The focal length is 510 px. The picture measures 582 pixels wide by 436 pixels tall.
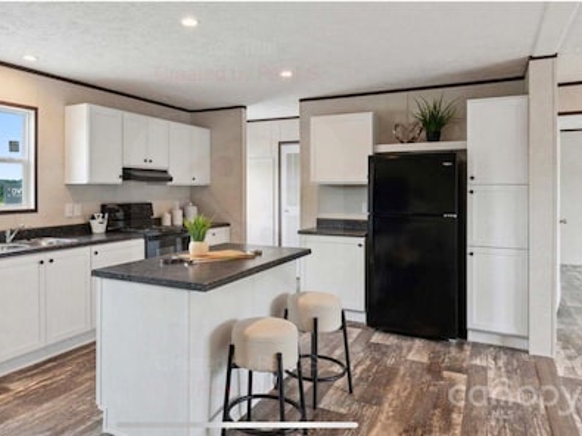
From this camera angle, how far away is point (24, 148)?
3.93m

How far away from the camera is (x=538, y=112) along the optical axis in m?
3.89

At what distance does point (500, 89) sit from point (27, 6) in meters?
3.77

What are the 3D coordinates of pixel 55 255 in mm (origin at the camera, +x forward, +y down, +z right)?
(3476, 267, -1668)

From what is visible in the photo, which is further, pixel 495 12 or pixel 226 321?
pixel 495 12

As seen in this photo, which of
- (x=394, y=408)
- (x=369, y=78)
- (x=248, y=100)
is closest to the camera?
(x=394, y=408)

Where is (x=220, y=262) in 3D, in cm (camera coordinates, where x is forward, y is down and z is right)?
(272, 24, -38)

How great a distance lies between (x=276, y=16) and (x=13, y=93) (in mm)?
2211

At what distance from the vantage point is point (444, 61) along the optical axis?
13.1 ft

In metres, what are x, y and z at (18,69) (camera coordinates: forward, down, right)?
(3.76, -1.15, -2.10)

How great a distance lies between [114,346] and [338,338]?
2.27 metres

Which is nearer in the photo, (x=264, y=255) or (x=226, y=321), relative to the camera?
(x=226, y=321)

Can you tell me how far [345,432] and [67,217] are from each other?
2.97 m

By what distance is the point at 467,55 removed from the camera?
12.6 ft

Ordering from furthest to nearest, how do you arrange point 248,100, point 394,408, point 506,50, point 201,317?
point 248,100
point 506,50
point 394,408
point 201,317

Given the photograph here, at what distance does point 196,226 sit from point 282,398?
1058 mm

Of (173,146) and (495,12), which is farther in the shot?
(173,146)

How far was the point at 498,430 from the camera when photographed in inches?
107

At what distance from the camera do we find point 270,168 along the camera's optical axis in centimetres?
730

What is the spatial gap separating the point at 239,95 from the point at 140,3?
2526 millimetres

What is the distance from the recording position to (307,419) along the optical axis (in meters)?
2.67

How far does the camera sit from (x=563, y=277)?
23.3 feet

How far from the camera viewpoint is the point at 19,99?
3798 millimetres
